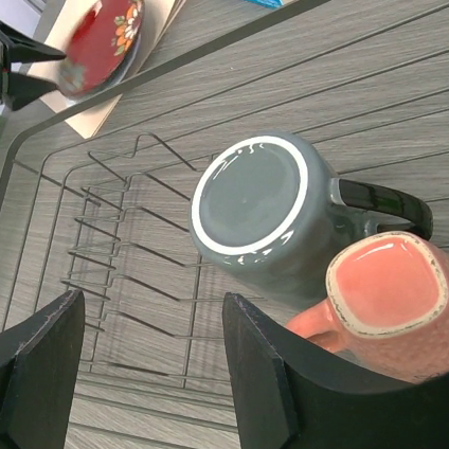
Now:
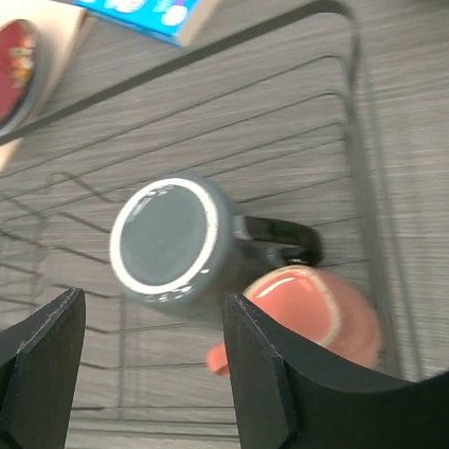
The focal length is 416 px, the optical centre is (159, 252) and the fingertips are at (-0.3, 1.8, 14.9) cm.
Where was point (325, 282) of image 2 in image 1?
[434, 253]
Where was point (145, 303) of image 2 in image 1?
[220, 265]
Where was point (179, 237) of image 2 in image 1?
[264, 198]
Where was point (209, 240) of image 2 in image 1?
[296, 204]
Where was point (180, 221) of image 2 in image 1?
[267, 182]
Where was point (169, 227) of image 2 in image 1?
[255, 187]
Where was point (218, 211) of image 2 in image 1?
[311, 172]
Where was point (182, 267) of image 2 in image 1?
[264, 229]
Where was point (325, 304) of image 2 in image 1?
[431, 276]
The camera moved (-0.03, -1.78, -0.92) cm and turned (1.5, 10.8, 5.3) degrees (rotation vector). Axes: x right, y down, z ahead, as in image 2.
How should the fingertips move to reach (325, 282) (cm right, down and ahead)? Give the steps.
Match in image 1: (434, 253)
Lens distortion: small
Without the rotation = (434, 253) rotated by (-1.5, -10.8, -5.3) degrees = (332, 244)
Disparity in y = 244 - 282 = -38 px
Pixels from centre = 244 - 252 = -8 px
Depth = (focal length * move down - pixels from centre * move ahead) / disparity = (416 * (-1.78) - (-8) * (-0.92)) / (-38) = (-740.48 - 7.36) / (-38) = -747.84 / (-38) = 19.7 cm
Right of the camera = (x - centre x) * depth / focal length = (325 - 159) * 19.7 / 416 = 7.9 cm
Down from the camera = (y - centre y) * depth / focal length = (282 - 252) * 19.7 / 416 = 1.4 cm
Offset = (right, down, depth) - fingertips = (7.9, 1.4, 19.7) - (-0.3, 1.8, 14.9) = (8.2, -0.4, 4.8) cm
Is that point where the fingertips would close? no
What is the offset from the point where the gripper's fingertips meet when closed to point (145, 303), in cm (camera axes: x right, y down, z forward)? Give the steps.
Match in image 1: (220, 265)
Lens distortion: small
Without the rotation = (220, 265) rotated by (-1.5, -10.8, -5.3) degrees = (143, 274)
Disparity in y = 274 - 303 = -29 px
Pixels from centre = 274 - 252 = 22 px
Depth = (focal length * move down - pixels from centre * move ahead) / disparity = (416 * (-1.78) - 22 * (-0.92)) / (-29) = (-740.48 - (-20.24)) / (-29) = -720.24 / (-29) = 24.8 cm
Right of the camera = (x - centre x) * depth / focal length = (145 - 159) * 24.8 / 416 = -0.8 cm
Down from the camera = (y - centre y) * depth / focal length = (303 - 252) * 24.8 / 416 = 3.0 cm
Offset = (right, down, depth) - fingertips = (-0.8, 3.0, 24.8) - (-0.3, 1.8, 14.9) = (-0.5, 1.2, 9.9) cm
Is that point where the fingertips would close? no
